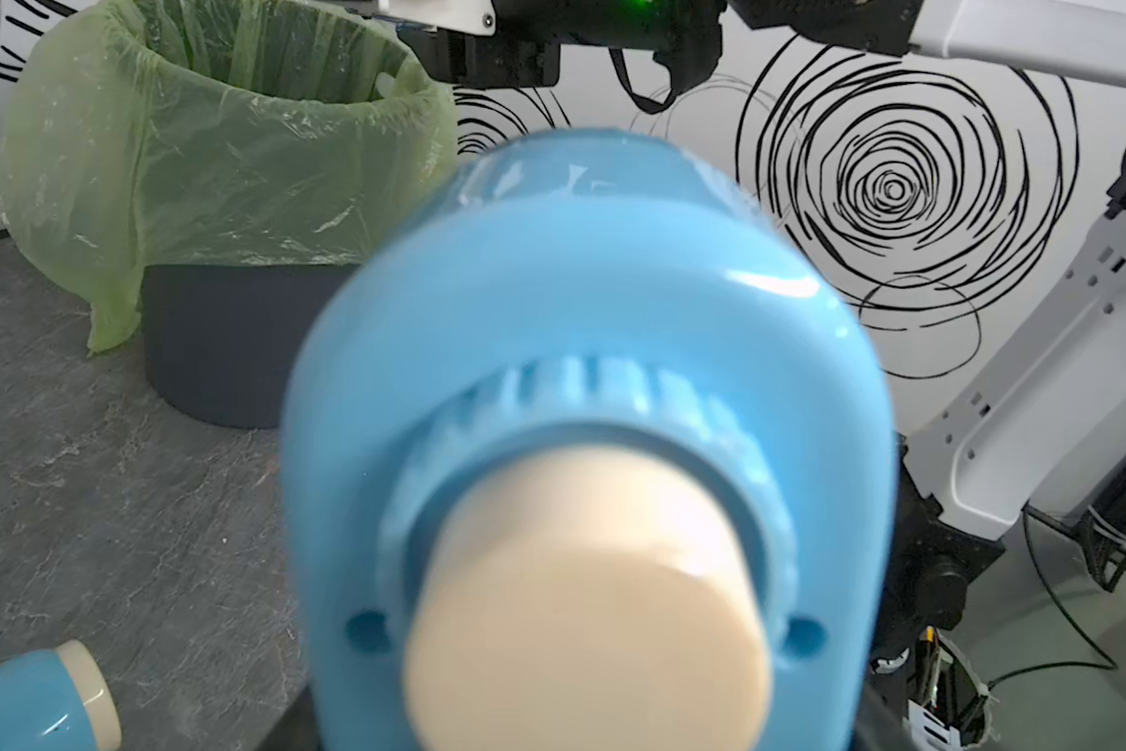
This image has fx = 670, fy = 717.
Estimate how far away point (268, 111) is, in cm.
34.9
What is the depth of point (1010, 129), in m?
0.63
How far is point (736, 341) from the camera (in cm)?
6.0
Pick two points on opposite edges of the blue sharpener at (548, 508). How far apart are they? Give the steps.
True size ~ 5.8 cm
Edge pixels: (285, 508), (892, 508)
Size in pixels = 892 - 285 = 607 px
